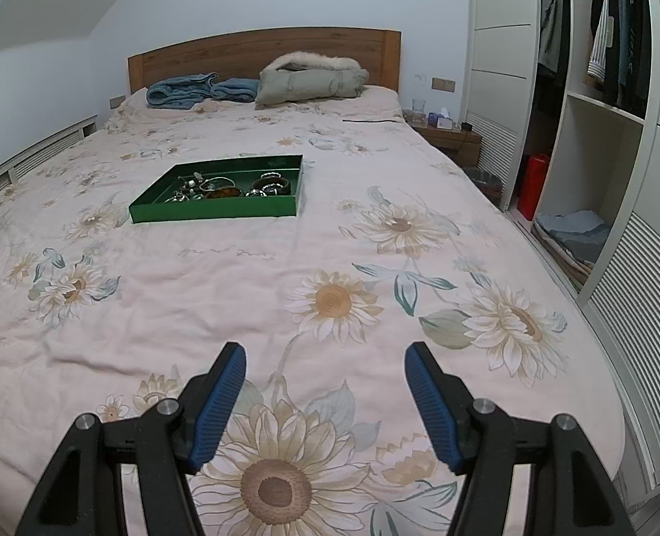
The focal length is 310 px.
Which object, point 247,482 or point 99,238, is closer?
point 247,482

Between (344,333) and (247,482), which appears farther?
(344,333)

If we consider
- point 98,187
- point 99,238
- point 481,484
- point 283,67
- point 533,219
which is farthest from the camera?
point 283,67

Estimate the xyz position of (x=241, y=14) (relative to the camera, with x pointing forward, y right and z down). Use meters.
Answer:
(1.351, -0.553, -1.591)

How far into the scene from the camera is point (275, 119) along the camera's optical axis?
1.120 m

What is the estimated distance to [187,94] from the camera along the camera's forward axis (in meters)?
1.357

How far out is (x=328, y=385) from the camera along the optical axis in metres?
0.237

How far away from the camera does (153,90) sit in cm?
129.9

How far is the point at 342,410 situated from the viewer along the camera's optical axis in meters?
0.220

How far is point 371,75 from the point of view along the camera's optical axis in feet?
5.237

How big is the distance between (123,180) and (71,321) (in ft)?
1.652

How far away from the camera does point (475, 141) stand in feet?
4.997

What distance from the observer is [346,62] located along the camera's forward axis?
1.330 meters

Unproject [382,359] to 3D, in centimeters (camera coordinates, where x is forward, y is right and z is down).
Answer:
(25.7, 4.6, 8.1)

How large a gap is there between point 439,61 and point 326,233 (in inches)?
73.62

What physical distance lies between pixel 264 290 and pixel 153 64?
216.1 centimetres

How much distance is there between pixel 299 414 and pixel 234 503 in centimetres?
8.8
